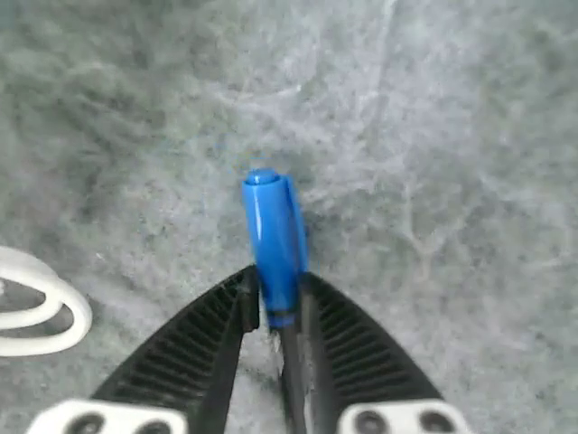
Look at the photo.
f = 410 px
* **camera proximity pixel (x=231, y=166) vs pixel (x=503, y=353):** Pixel (x=231, y=166)
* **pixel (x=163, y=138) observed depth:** 13.0cm
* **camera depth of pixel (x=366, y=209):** 13.7cm
